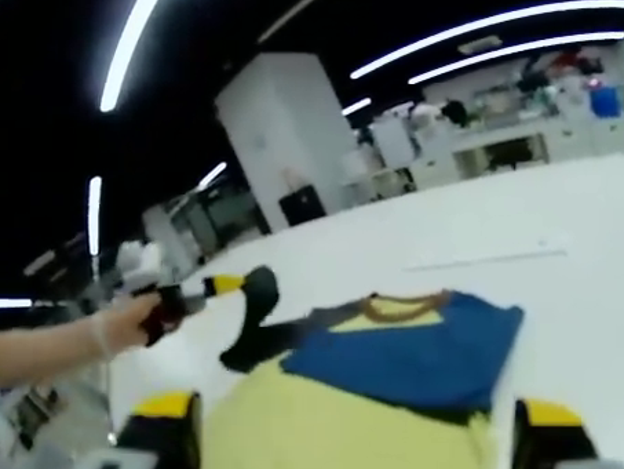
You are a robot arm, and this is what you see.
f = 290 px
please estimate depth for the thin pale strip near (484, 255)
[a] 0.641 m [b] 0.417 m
b
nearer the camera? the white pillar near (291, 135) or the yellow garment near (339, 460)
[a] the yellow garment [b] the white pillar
a
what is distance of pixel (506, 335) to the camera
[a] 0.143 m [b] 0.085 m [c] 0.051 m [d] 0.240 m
d
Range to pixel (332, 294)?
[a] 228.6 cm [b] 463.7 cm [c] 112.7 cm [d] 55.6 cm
d
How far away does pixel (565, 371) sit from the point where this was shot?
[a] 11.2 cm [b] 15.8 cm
b
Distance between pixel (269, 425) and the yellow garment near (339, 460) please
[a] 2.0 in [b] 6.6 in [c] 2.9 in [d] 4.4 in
d
